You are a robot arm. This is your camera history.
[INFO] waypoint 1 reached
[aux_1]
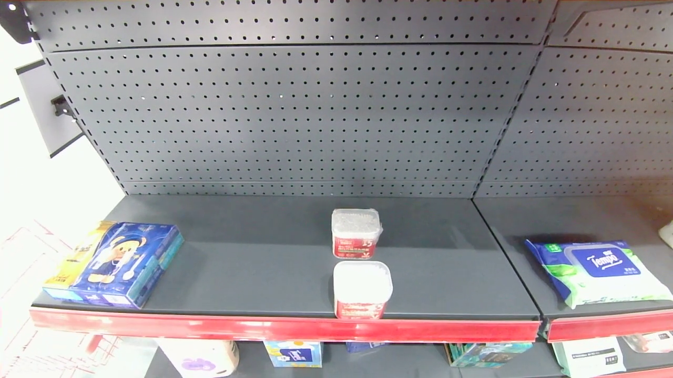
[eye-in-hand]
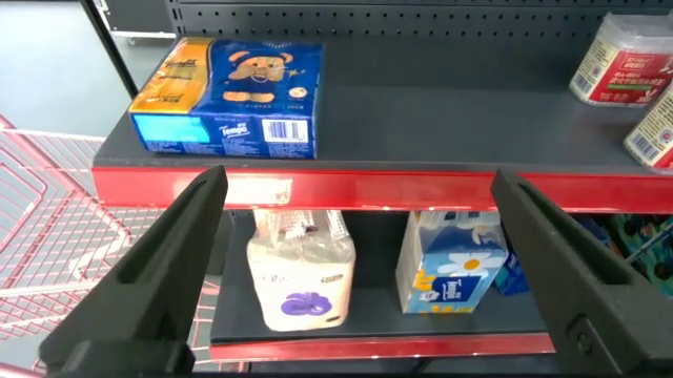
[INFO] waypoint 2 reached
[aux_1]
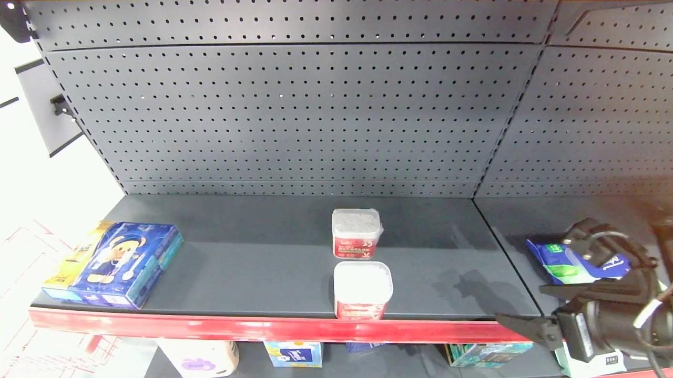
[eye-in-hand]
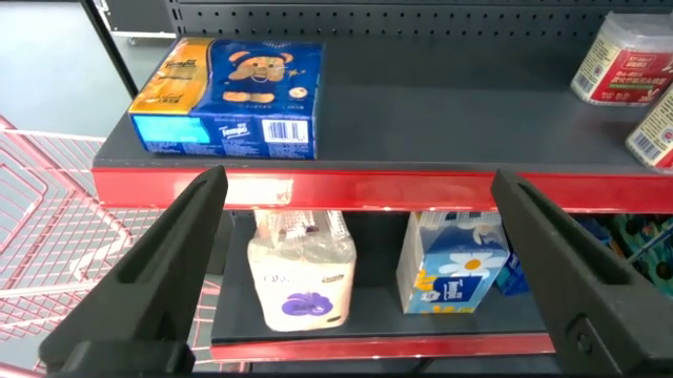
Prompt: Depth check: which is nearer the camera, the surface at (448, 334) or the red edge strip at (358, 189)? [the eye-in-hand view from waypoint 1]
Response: the red edge strip at (358, 189)

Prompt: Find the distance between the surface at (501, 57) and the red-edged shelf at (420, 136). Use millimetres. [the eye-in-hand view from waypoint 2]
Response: about 232 millimeters

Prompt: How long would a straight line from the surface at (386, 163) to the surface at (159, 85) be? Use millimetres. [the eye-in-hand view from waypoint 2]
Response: about 233 millimeters

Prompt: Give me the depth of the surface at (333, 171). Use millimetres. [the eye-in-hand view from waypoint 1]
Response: about 334 millimeters

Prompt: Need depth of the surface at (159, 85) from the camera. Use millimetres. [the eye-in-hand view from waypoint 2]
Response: about 326 millimeters

